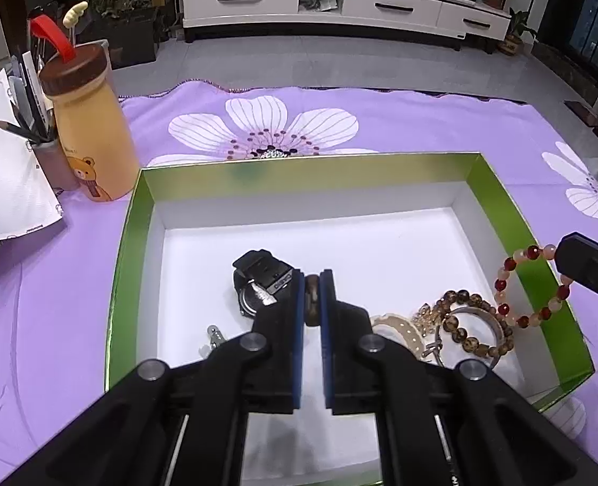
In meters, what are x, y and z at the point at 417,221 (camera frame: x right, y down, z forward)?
(0.109, -0.018, 0.287)

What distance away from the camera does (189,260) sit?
0.252 metres

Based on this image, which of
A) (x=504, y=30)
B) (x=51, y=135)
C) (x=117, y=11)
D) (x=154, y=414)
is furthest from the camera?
(x=504, y=30)

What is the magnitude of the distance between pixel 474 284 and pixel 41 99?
45.7cm

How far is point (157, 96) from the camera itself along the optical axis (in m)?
0.381

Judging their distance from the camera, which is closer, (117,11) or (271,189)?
(271,189)

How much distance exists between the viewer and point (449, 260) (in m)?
0.266

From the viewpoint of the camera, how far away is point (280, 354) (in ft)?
0.268

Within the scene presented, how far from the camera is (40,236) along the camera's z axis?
24.7 cm

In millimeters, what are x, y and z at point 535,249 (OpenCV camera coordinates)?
(124, 8, 140)

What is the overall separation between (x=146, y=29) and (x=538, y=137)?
1591mm

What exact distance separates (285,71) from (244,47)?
0.330 meters

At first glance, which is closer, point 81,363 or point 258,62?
point 81,363

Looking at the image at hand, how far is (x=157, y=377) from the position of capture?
70mm

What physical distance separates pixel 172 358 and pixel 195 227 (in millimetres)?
112

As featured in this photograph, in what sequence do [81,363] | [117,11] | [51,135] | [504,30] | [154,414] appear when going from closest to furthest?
[154,414]
[81,363]
[51,135]
[117,11]
[504,30]

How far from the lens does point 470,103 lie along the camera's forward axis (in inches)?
16.90

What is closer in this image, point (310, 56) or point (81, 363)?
point (81, 363)

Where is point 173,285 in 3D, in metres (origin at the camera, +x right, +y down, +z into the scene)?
(-0.096, 0.035, 0.238)

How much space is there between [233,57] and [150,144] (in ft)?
4.174

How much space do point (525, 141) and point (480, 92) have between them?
1.285 metres

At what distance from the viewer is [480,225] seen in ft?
0.844

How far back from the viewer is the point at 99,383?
0.189m
